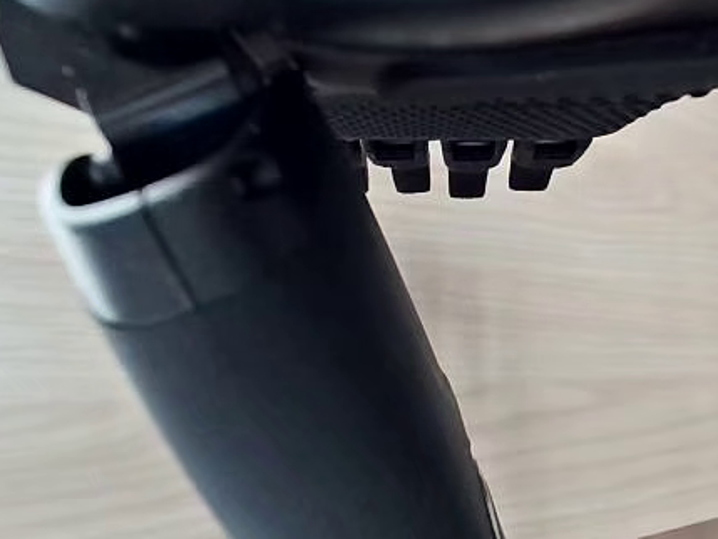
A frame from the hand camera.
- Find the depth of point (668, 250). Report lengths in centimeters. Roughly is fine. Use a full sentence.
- Measured from the camera, point (668, 250) is 34 cm away.
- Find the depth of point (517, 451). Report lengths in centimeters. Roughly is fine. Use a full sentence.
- Measured from the camera, point (517, 451) is 29 cm away.
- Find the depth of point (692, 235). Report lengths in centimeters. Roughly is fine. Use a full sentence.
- Measured from the camera, point (692, 235) is 35 cm away.
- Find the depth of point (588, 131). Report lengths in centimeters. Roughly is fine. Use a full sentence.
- Measured from the camera, point (588, 131) is 7 cm away.
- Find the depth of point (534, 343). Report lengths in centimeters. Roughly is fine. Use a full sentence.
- Measured from the camera, point (534, 343) is 30 cm away.
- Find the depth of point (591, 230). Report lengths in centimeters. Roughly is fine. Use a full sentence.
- Measured from the camera, point (591, 230) is 31 cm away.
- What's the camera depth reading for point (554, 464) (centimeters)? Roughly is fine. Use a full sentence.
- The scene depth at point (554, 464) is 30 cm.
